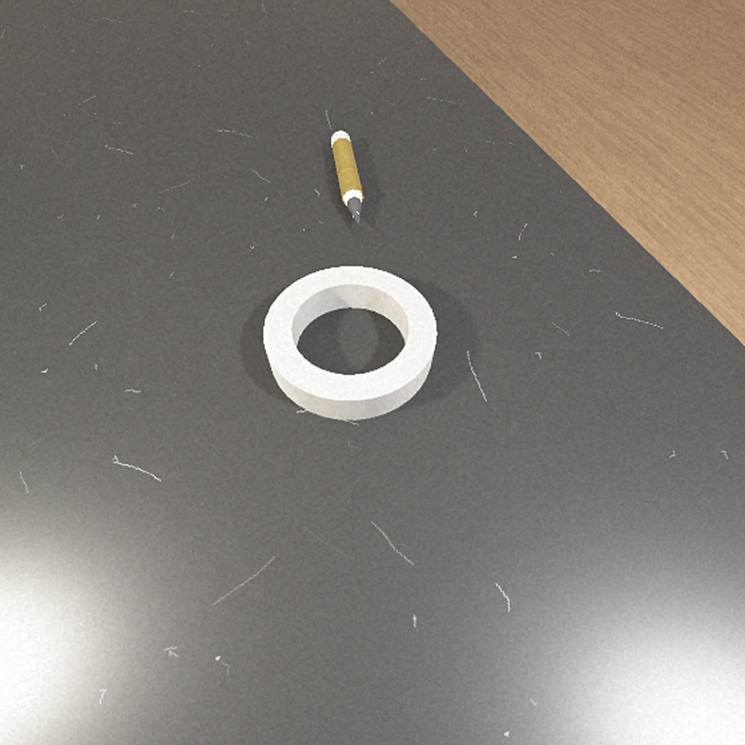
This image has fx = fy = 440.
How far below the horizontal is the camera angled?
56 deg
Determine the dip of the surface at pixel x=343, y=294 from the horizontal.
90 deg
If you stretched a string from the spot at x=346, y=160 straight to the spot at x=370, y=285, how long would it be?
16.5 centimeters
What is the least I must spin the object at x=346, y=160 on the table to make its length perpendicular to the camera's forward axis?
81 deg
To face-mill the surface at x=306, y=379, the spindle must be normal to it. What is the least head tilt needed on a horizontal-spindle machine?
90 deg
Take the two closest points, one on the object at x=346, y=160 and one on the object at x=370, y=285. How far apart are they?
6.7 centimeters
